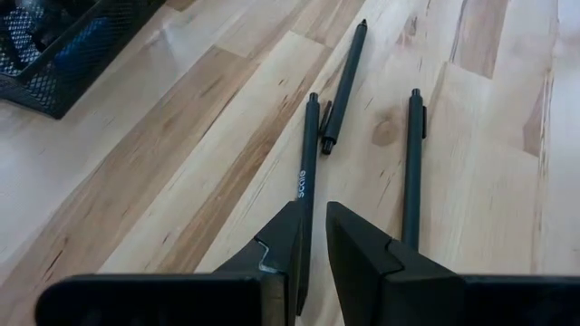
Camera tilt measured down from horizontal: 61 deg
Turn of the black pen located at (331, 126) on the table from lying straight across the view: 72 deg
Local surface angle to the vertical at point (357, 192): 90 deg
